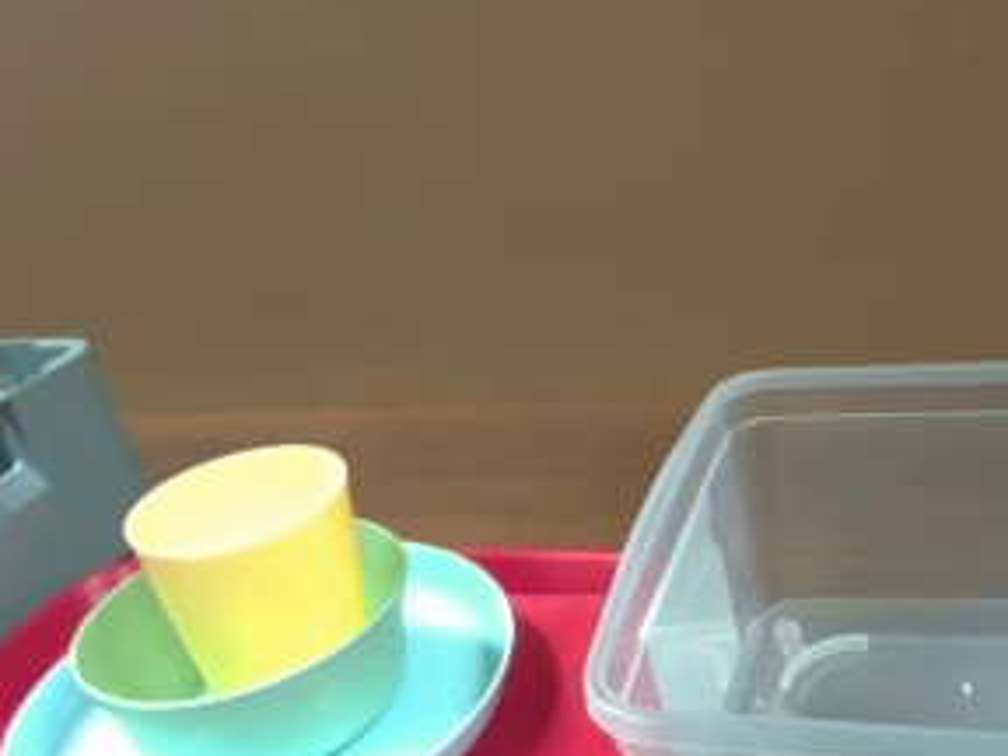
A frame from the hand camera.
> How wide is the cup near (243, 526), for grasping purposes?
2.6 inches
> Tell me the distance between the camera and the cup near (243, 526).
14.9 inches
